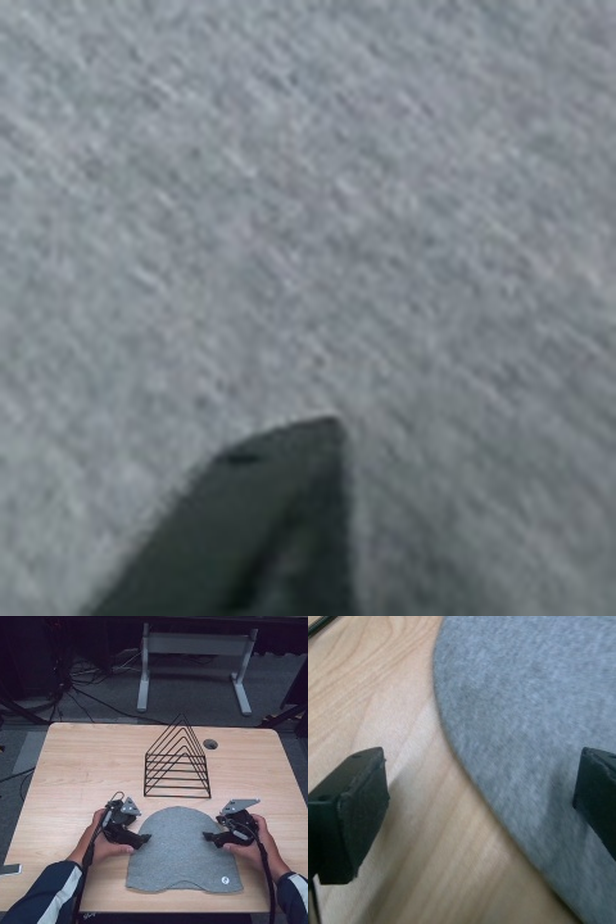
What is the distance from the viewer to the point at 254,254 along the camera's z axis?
127 mm

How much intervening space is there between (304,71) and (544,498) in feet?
0.178

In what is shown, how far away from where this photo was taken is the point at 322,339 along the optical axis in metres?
0.121

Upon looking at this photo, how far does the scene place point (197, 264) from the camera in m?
0.128

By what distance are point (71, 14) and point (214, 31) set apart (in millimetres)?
16

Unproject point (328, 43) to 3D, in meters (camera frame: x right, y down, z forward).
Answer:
(0.003, -0.028, 0.138)

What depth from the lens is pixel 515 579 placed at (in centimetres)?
10.4

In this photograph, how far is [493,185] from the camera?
0.126 meters

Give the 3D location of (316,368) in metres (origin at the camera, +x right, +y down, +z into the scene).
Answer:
(0.001, 0.006, 0.120)

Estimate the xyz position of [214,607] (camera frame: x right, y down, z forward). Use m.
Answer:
(-0.005, 0.016, 0.067)

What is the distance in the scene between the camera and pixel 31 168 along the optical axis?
138mm

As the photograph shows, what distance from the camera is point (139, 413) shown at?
121mm

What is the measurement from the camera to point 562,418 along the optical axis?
0.112m

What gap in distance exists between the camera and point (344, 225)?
127 mm

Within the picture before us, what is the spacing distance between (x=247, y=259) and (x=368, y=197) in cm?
1.3
